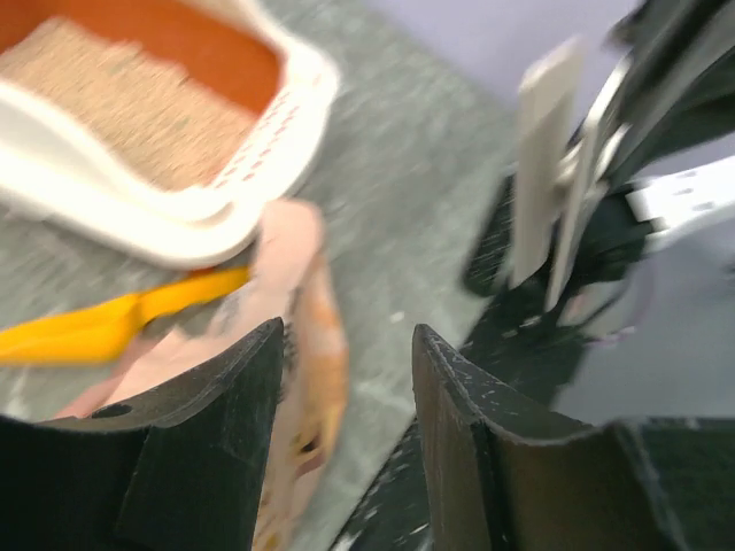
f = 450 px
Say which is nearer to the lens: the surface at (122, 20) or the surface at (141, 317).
The surface at (141, 317).
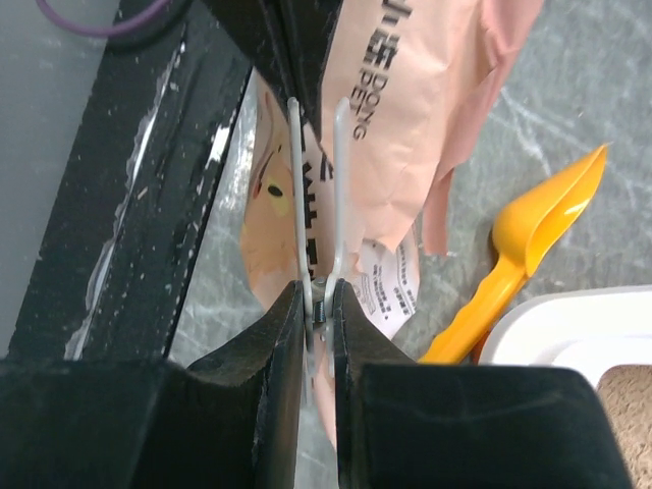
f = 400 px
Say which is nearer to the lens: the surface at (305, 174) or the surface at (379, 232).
The surface at (305, 174).
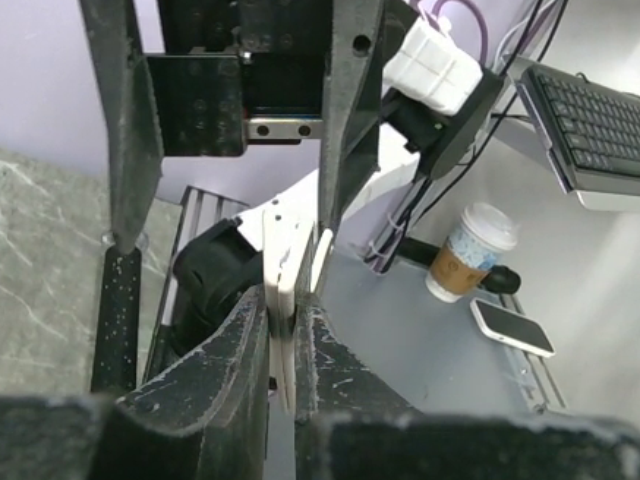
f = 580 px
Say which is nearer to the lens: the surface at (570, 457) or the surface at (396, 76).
The surface at (570, 457).
